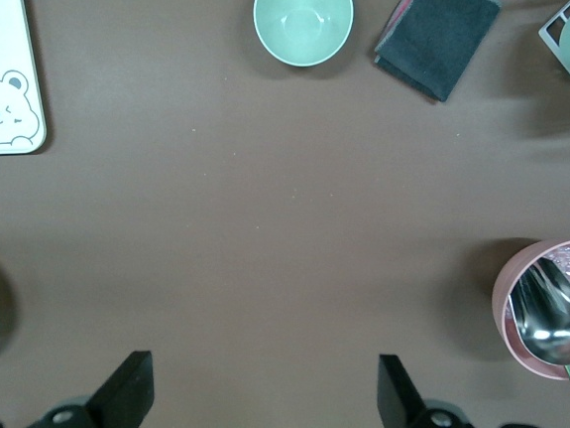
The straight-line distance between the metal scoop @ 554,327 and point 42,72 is 0.786 metres.
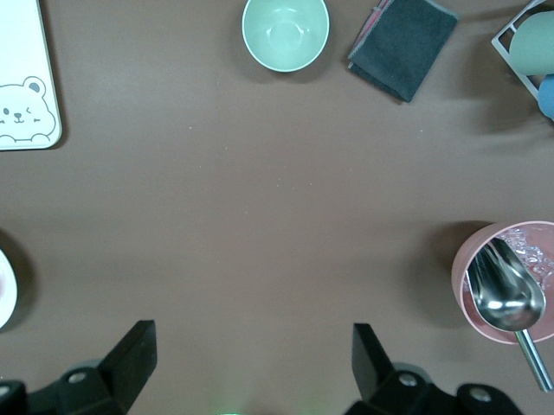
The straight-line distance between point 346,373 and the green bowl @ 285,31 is 0.607 metres.
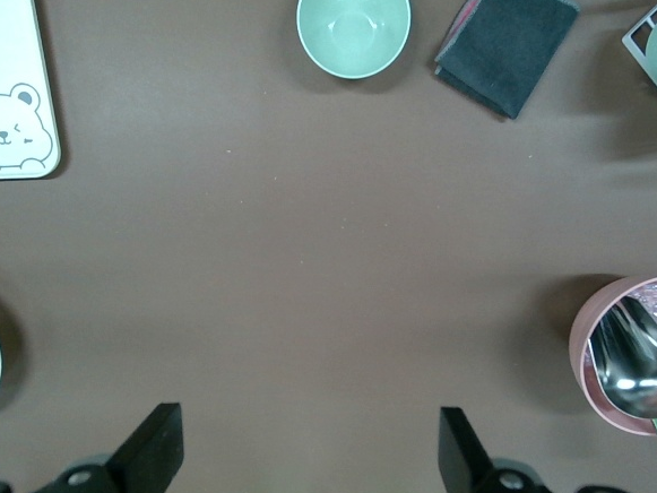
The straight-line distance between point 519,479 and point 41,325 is 0.666 metres.
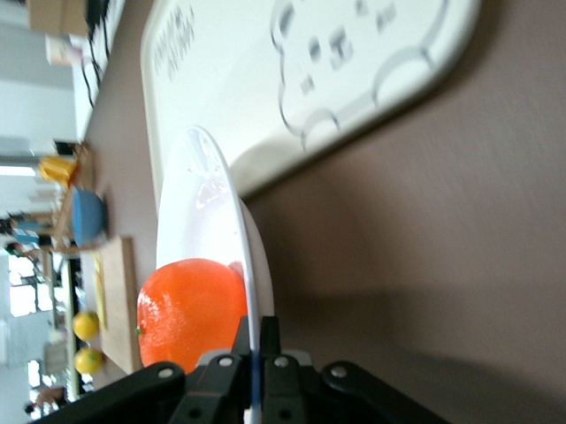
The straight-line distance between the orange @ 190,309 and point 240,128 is 0.148 metres.
